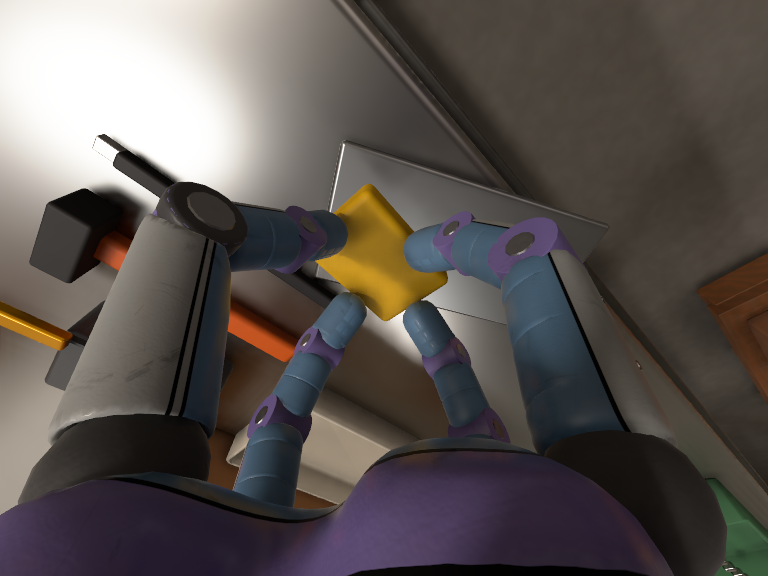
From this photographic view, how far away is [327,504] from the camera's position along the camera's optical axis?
1.575 ft

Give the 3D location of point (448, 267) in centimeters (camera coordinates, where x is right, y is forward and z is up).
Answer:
(2.9, 13.9, 0.9)

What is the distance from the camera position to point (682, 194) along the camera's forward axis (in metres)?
1.084

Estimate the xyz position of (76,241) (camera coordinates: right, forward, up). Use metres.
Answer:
(-0.229, 0.233, 0.035)

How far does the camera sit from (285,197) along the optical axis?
0.808ft

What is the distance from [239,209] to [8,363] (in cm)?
49.7

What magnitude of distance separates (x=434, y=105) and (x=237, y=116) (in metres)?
0.134

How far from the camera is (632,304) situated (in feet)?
4.479

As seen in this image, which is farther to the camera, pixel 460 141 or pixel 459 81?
pixel 459 81

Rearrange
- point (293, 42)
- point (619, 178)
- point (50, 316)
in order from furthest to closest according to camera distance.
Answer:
1. point (619, 178)
2. point (50, 316)
3. point (293, 42)

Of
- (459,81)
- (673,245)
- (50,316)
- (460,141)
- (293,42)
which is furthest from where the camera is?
(673,245)

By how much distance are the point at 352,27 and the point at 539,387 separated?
8.63 inches

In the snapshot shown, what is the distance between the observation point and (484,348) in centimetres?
34.0

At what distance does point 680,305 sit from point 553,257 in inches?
70.52

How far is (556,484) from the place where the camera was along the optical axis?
28 millimetres

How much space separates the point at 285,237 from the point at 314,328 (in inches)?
2.91

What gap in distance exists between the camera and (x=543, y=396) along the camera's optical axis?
2.33 inches

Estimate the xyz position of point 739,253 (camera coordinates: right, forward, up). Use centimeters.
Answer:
(137.5, 121.2, 13.3)

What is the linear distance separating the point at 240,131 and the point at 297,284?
125 mm

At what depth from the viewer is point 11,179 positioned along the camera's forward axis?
0.795 feet

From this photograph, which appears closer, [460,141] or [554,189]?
[460,141]

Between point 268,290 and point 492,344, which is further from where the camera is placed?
point 492,344

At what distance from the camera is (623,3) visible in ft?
2.638
